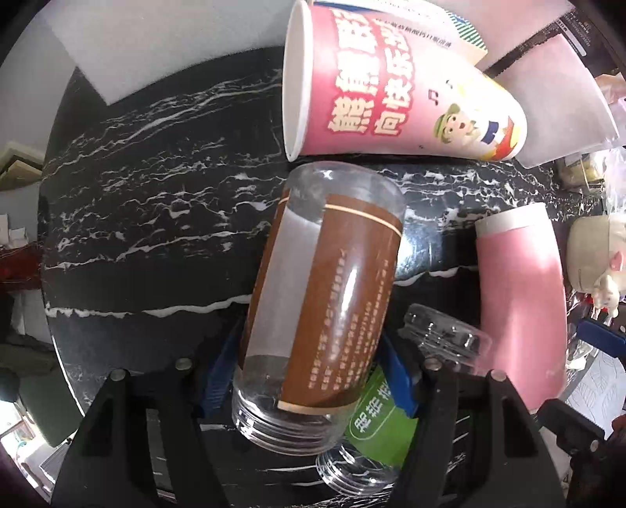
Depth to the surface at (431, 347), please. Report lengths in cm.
About 9.9 centimetres.

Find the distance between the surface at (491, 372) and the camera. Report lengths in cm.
About 6.2 centimetres.

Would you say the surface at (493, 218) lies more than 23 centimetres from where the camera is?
No.

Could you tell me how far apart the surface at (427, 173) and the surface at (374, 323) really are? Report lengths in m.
About 0.121 metres.

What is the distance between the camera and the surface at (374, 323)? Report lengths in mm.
About 88 millimetres.

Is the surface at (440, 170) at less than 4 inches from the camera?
No.

